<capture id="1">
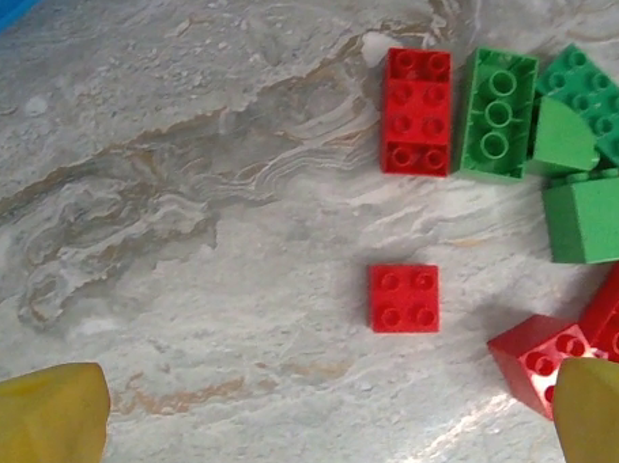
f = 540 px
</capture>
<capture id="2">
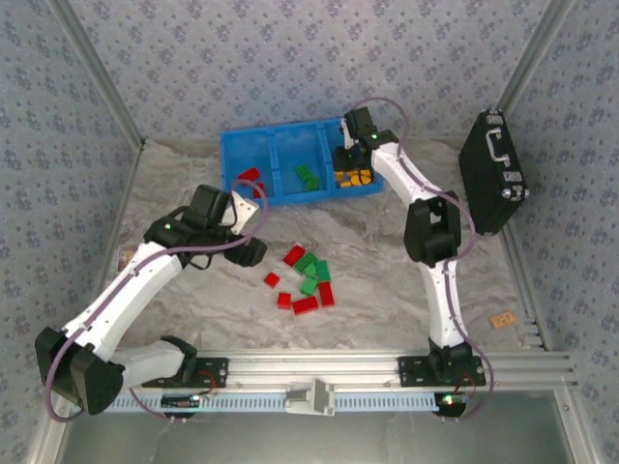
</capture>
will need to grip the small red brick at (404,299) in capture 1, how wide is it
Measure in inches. 1.3
